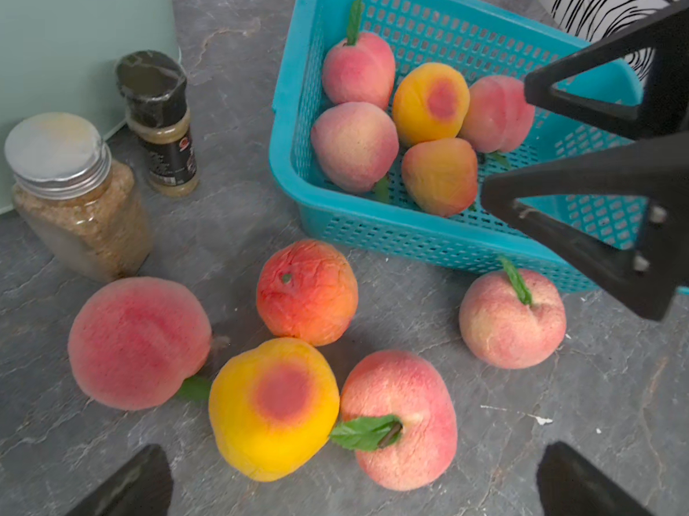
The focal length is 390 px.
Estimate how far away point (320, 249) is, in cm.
26.5
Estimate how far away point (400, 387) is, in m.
0.24
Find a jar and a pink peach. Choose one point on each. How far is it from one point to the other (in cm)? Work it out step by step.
Jar: pixel (76, 196), depth ≈ 20.3 cm
Pink peach: pixel (393, 384), depth ≈ 23.9 cm
Difference across the image ≈ 19.9 cm
Depth difference = 23.9 − 20.3 = 3.6 cm
Distance = √(difference across the image² + depth difference²) = √(19.9² + 3.6²) = 20.2 cm
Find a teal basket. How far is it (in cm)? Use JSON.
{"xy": [439, 25], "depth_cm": 39.6}
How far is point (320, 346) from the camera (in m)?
0.30
